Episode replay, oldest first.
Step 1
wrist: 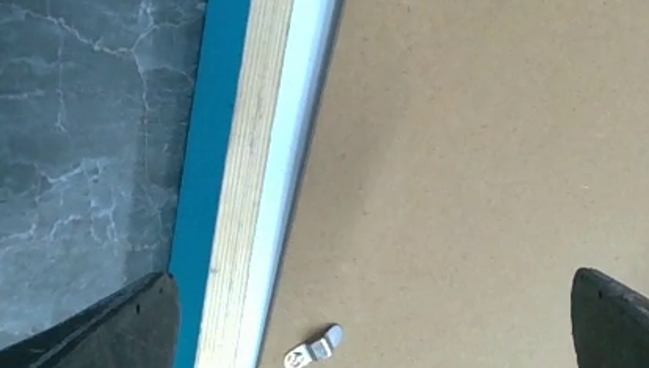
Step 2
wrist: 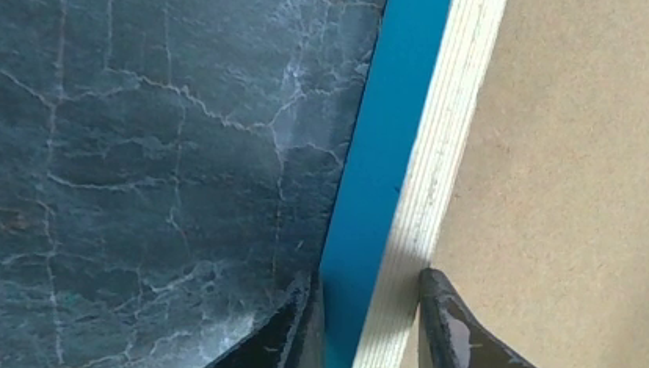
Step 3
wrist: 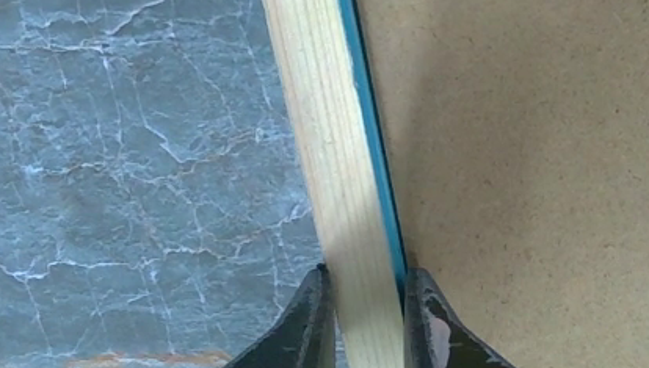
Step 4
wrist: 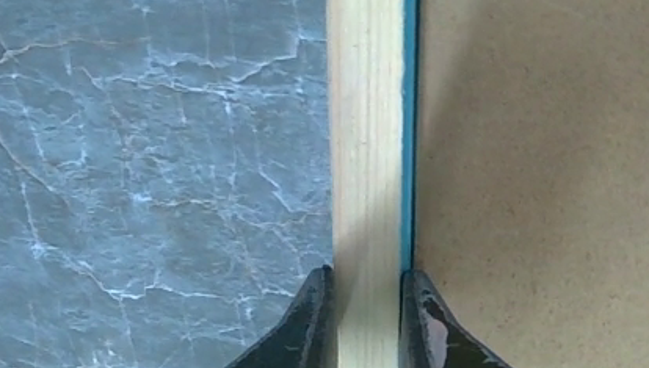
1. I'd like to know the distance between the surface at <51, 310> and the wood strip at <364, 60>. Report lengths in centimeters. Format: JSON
{"estimate_cm": 12.2}
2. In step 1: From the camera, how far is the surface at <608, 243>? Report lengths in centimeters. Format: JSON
{"estimate_cm": 27.2}
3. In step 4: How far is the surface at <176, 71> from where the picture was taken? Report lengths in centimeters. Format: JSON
{"estimate_cm": 16.2}
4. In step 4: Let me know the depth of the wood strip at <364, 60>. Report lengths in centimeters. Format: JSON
{"estimate_cm": 14.5}
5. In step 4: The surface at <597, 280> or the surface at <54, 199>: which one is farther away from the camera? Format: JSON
{"estimate": "surface at <54, 199>"}
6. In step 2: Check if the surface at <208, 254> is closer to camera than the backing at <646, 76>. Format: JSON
{"estimate": true}
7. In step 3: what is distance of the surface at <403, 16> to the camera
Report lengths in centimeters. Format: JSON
{"estimate_cm": 14.0}
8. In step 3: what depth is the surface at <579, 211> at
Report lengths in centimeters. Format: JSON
{"estimate_cm": 14.3}
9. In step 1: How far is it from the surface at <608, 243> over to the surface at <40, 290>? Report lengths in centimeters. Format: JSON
{"estimate_cm": 21.2}
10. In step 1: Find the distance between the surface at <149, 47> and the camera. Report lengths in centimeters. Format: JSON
{"estimate_cm": 18.4}
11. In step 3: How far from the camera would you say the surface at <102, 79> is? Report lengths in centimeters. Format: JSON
{"estimate_cm": 16.5}
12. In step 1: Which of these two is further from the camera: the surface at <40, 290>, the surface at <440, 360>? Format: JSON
{"estimate": "surface at <440, 360>"}
